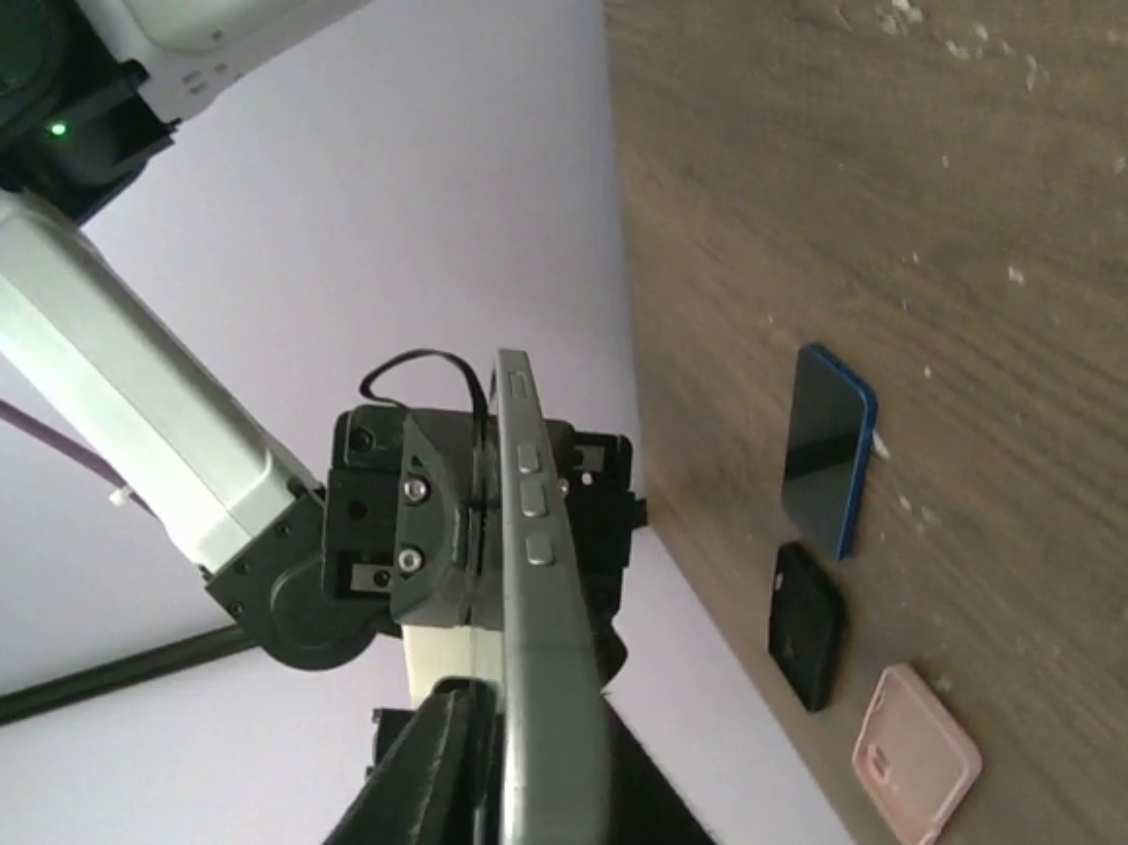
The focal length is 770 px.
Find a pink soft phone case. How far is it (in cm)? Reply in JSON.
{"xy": [918, 762], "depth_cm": 49.5}
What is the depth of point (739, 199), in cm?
52.4
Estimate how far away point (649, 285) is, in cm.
74.1
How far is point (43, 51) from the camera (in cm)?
28.1
